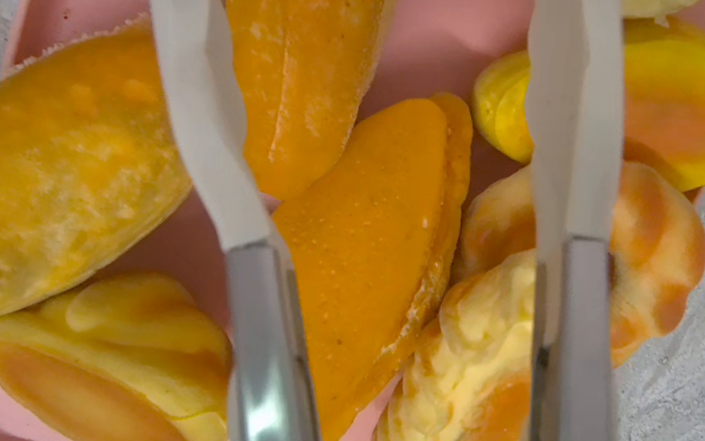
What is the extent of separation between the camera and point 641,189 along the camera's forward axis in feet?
0.62

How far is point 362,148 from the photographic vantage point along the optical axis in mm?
200

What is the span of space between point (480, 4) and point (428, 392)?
138mm

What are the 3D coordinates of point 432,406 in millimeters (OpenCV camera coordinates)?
(27, 57, 183)

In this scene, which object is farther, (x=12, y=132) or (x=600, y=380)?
(x=12, y=132)

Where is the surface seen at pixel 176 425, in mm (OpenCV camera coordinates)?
(-52, 59, 184)

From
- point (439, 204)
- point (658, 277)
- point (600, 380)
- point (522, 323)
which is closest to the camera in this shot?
point (600, 380)

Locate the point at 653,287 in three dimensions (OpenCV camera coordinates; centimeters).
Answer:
(12.0, 2.6, 20.8)

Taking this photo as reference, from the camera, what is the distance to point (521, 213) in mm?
198

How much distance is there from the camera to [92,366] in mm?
184

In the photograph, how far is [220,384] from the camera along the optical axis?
0.19 metres

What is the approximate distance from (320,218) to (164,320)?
0.06m

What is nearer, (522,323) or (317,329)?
(522,323)

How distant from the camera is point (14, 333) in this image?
19.6 cm

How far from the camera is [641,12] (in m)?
0.17

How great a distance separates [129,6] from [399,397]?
0.536 ft

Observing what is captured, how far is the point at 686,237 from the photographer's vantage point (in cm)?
19.4

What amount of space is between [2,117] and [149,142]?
0.04 metres

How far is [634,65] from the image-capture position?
0.18 meters

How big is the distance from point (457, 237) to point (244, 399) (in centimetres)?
14.0

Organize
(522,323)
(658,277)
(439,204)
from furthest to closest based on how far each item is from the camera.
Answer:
(658,277), (439,204), (522,323)

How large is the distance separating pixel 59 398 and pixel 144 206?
6.9 centimetres

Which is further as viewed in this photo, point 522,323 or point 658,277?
point 658,277
